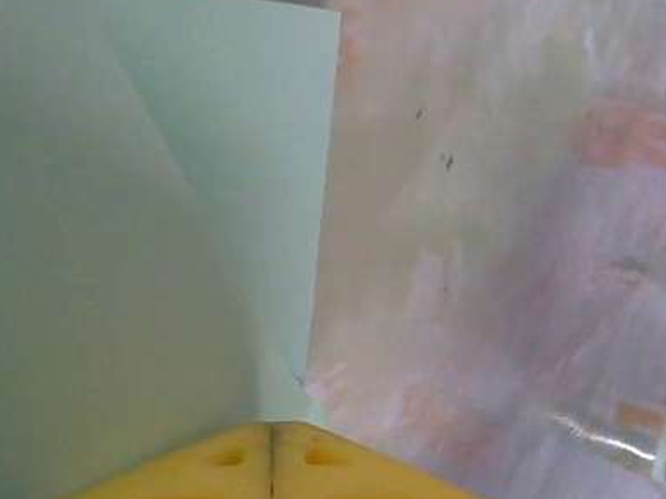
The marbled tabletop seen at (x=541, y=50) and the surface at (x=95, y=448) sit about 13 centimeters from each other.
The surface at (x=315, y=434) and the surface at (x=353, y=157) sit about 4 centimeters from each other.
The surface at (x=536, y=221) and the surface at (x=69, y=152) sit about 14 centimeters from each other.
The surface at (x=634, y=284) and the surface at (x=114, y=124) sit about 26 centimeters from each other.
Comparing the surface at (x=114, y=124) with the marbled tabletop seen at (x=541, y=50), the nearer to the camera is the surface at (x=114, y=124).
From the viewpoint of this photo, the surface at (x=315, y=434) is 9 centimeters away.
